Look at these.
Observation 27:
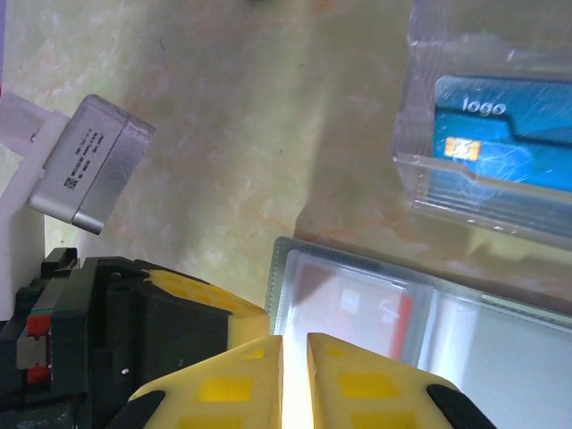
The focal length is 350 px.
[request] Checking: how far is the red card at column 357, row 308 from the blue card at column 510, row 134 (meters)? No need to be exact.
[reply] 0.09 m
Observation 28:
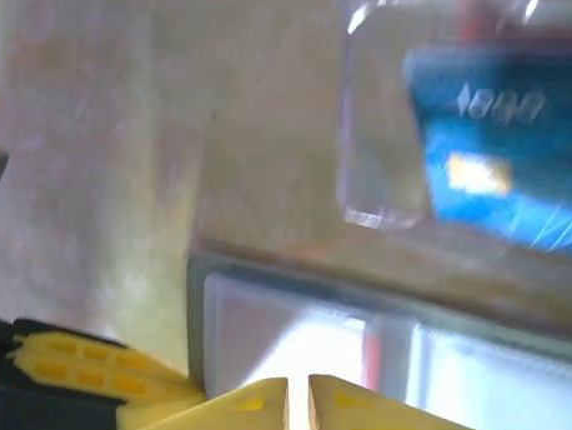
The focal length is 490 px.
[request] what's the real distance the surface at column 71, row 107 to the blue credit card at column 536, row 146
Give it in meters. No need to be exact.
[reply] 0.20 m
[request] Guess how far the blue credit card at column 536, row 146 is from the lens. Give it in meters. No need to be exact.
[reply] 0.07 m
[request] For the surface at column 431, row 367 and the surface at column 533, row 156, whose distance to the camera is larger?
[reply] the surface at column 431, row 367
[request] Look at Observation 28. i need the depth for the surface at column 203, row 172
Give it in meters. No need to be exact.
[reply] 0.17 m
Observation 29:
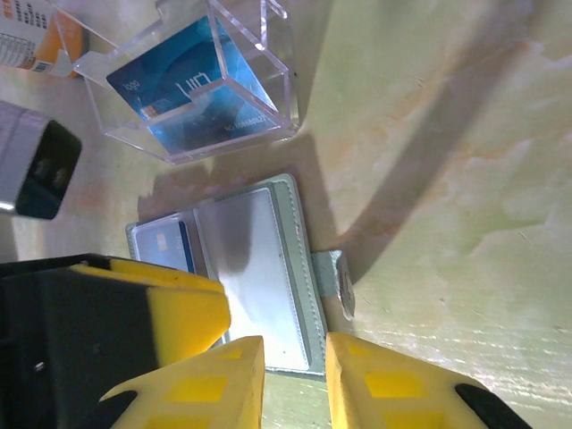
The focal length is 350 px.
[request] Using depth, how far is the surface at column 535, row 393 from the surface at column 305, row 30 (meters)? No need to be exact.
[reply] 0.18 m
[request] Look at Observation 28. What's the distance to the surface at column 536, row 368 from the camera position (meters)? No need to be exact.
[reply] 0.10 m
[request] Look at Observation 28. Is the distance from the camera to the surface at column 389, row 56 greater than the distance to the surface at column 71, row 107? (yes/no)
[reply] no
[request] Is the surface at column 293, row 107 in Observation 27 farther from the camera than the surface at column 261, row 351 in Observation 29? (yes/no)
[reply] yes
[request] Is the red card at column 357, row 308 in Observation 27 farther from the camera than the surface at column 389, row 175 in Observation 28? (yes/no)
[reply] yes
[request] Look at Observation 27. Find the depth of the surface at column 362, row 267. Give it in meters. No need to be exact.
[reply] 0.16 m
